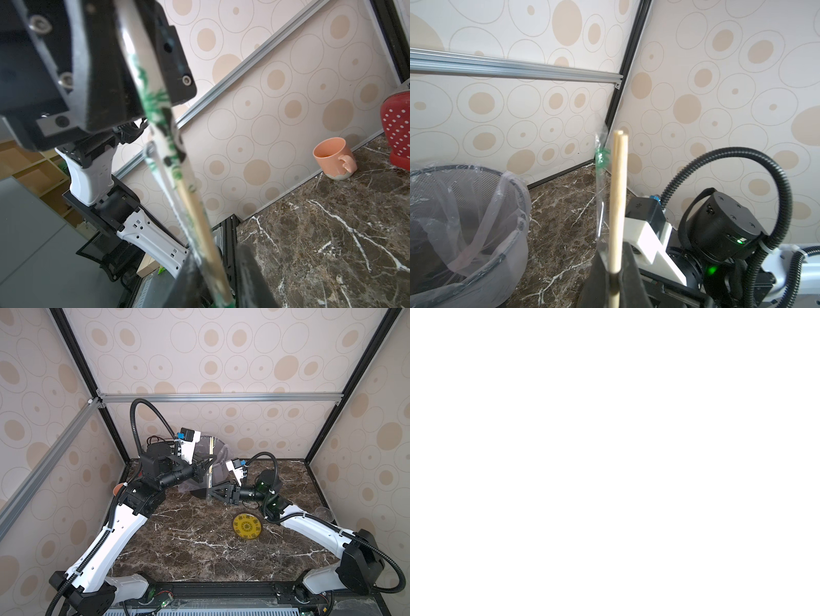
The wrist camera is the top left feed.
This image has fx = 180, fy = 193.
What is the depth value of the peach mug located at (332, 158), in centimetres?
The depth is 46.7 centimetres.
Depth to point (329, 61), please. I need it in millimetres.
Estimated at 533 millimetres.
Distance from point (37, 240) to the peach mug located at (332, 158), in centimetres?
They're about 289.2 centimetres apart.
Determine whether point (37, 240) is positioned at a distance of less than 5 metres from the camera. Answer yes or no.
yes
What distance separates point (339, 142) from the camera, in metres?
The camera is 0.493 metres from point (339, 142).
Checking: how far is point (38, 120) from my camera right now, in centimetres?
10.0 centimetres or so.
